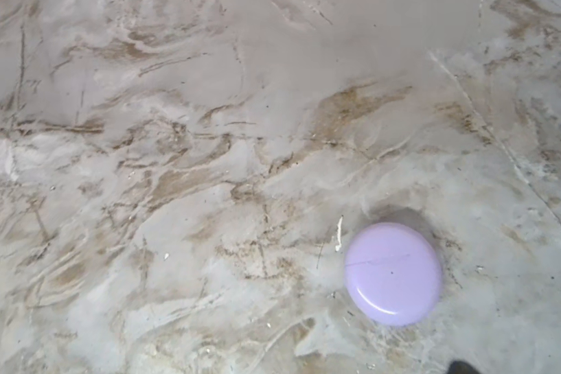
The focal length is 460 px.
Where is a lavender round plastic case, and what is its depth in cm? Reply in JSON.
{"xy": [393, 274], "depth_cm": 24.2}
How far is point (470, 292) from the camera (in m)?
0.247
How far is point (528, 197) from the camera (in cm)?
25.0
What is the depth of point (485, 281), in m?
0.246
